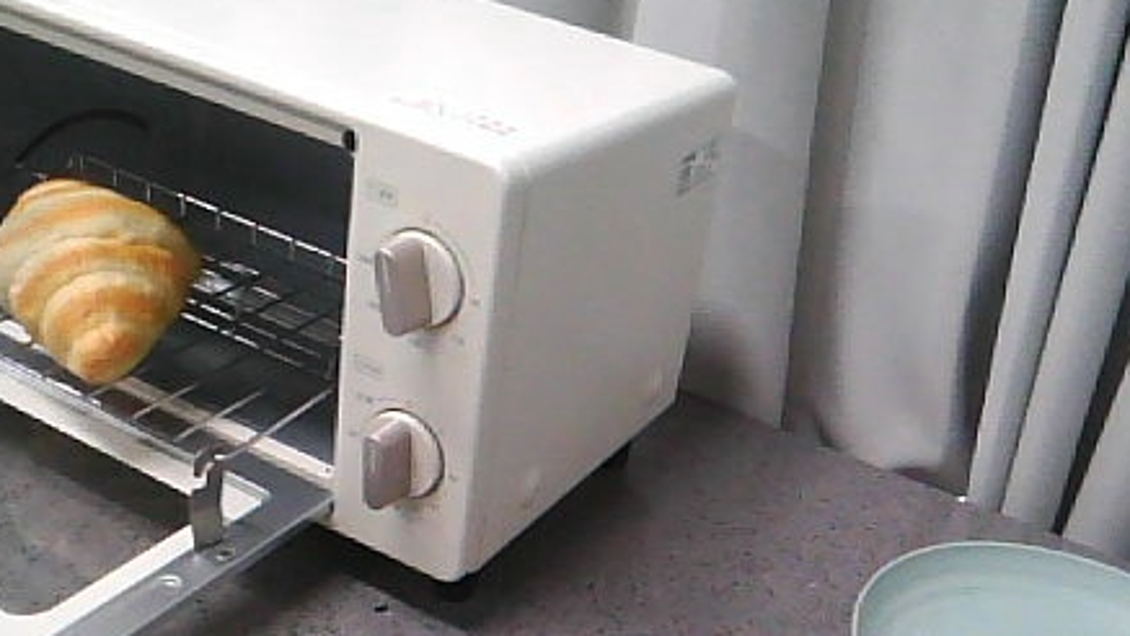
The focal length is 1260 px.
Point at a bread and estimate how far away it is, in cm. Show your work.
Position in the image: (94, 270)
Endpoints: (32, 337), (140, 205)
Size in the image = sqrt((140 - 32)^2 + (337 - 205)^2) = 171 px
True size: about 7.2 cm
Depth = focal length * true size / size in the image = 1260 * 7.2 / 171 = 53.1 cm
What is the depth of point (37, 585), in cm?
50.7
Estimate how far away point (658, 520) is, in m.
0.629
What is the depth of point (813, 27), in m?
0.659
